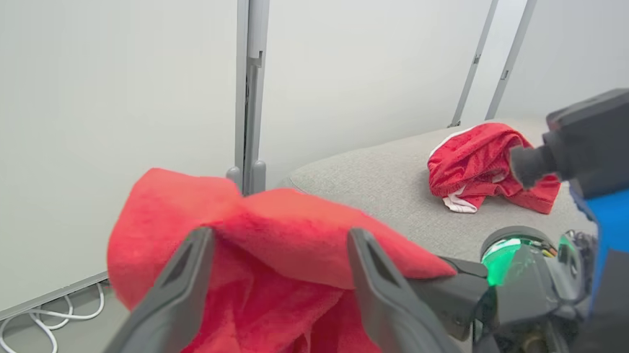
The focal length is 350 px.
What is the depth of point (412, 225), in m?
0.475
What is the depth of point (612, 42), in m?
1.027
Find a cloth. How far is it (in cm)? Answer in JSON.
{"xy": [469, 159], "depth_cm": 46.6}
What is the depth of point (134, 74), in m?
0.605
